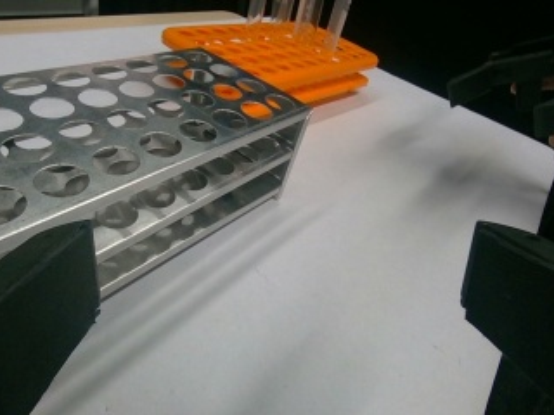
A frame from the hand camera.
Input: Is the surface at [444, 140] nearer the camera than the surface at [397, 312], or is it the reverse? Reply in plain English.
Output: I'd say the surface at [397, 312].
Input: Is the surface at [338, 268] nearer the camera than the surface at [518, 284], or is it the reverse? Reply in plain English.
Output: I'd say the surface at [518, 284].
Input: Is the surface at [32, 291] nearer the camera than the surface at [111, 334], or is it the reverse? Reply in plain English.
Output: I'd say the surface at [32, 291].
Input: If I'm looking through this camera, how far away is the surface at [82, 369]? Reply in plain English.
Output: The surface at [82, 369] sits about 15.3 centimetres away.
